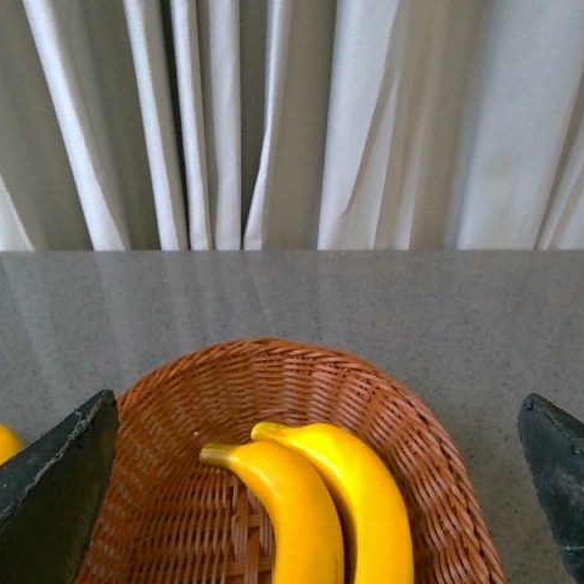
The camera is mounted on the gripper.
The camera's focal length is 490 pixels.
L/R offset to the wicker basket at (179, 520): left by 74 millimeters
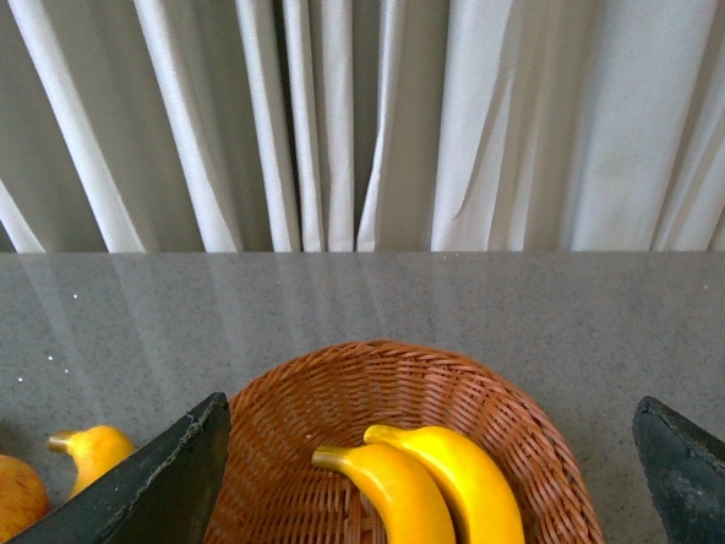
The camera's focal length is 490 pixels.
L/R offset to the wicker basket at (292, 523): left by 74 millimeters
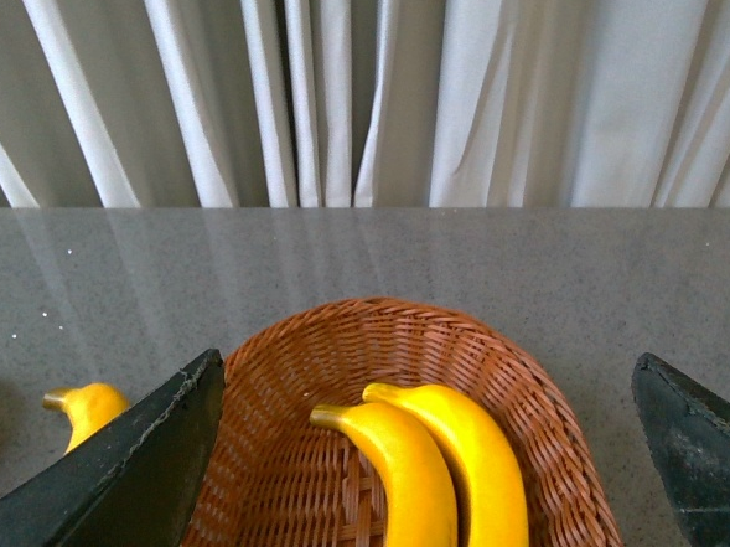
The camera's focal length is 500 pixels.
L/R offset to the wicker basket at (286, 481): left by 75 millimeters
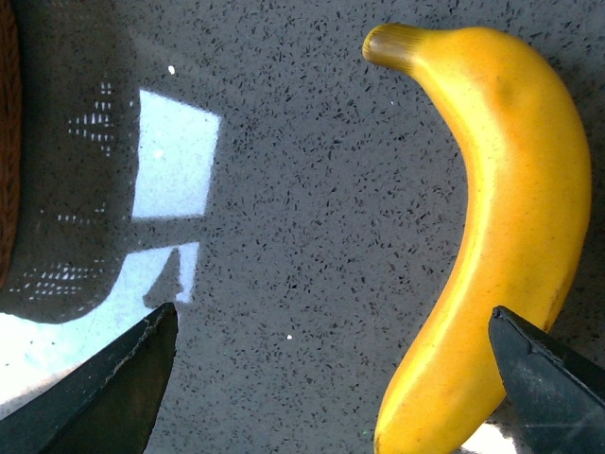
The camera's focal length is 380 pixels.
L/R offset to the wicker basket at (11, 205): left by 215 millimeters
